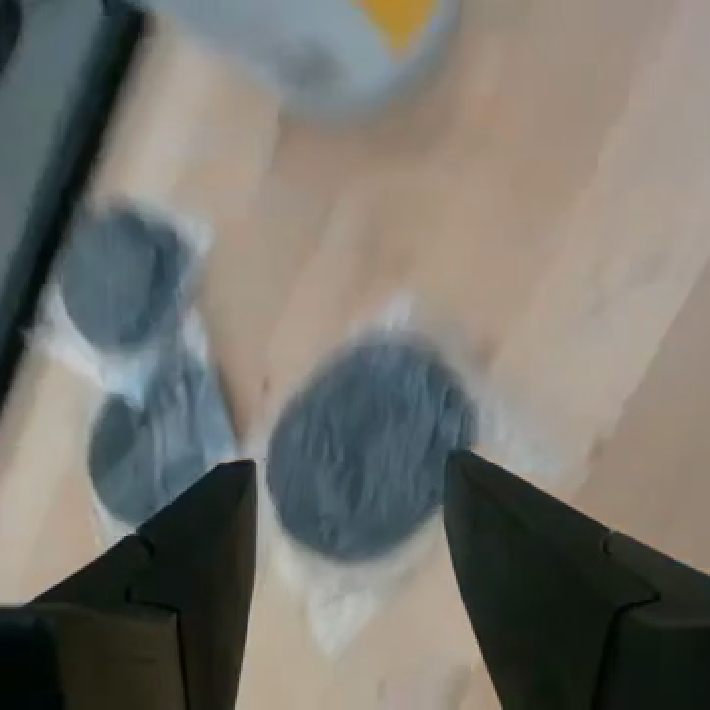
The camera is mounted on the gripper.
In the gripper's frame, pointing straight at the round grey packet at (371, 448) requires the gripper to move down.
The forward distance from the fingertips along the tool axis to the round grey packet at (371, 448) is 13.3 centimeters.
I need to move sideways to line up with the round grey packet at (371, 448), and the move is 2.3 centimeters to the right.
